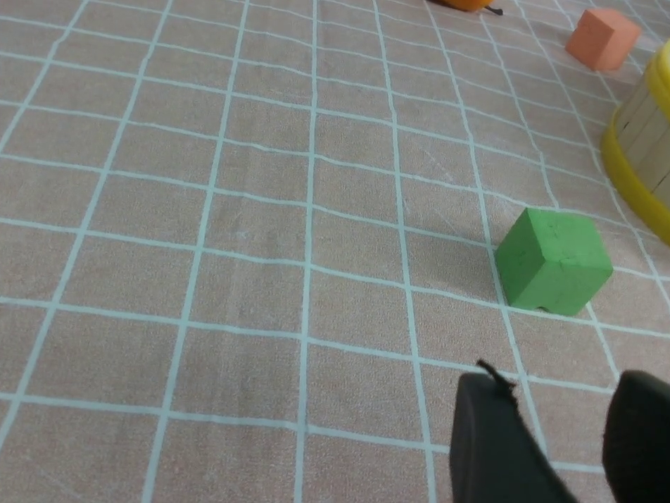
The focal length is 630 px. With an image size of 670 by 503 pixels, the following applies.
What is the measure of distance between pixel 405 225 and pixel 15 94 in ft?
0.693

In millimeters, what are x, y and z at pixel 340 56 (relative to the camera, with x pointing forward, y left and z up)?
(446, -4, 136)

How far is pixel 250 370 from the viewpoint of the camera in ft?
0.784

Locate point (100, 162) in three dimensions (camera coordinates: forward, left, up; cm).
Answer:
(30.3, 11.3, 4.3)

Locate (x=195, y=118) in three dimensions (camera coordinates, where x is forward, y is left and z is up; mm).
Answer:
(349, 77, 74)

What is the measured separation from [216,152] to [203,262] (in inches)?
3.19

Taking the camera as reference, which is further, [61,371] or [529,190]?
[529,190]

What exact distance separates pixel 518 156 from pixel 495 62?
0.134 metres

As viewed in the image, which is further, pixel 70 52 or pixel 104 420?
pixel 70 52

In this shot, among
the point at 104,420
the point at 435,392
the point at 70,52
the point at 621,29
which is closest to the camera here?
the point at 104,420

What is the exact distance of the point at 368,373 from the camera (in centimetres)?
25.4

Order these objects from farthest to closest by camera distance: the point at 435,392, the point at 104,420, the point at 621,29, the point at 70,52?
the point at 621,29
the point at 70,52
the point at 435,392
the point at 104,420

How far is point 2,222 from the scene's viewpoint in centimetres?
26.0

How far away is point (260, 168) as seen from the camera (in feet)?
1.082

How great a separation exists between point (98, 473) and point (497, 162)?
0.945ft

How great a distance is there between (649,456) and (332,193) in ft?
0.782

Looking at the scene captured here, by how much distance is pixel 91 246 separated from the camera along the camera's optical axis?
0.263m

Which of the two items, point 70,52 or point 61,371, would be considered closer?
point 61,371

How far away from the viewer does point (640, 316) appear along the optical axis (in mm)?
316

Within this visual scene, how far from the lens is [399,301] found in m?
0.285

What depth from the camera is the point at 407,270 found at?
30.1 cm

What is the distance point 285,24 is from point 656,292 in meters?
0.303

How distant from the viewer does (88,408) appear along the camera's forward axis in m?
0.212
